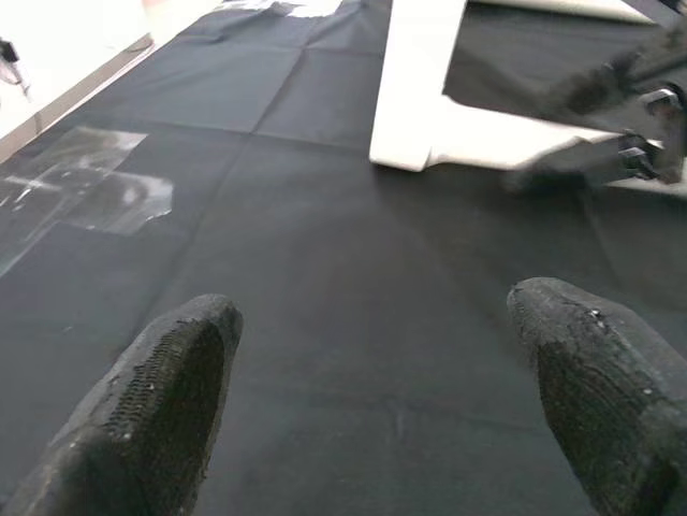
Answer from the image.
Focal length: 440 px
Quick one: point (x=342, y=44) or point (x=449, y=500), which is farther out from the camera? Tell me briefly.
Probably point (x=342, y=44).

Point (x=449, y=500) to point (x=327, y=94), how far? Tell me briefly.
It's about 39.6 cm.

Please identify which of point (x=291, y=312) and point (x=185, y=367) is nearest the camera. Tell me briefly.
Point (x=185, y=367) is nearer.

How far away does point (x=67, y=153) sit from the point where this was shot? Tell me briefly.
The camera is 36.9 cm from point (x=67, y=153).

What's the distance between point (x=185, y=367) and point (x=121, y=320)? Tell me briefly.
Best guess: 21.4 cm.

What's the difference between how far point (x=327, y=94) is and how far point (x=121, y=320) is from the camera? Tell me briefly.
About 21.0 cm.

Distance of point (x=342, y=44) relative to point (x=291, y=312)? Tell me briefly.
42.8 cm

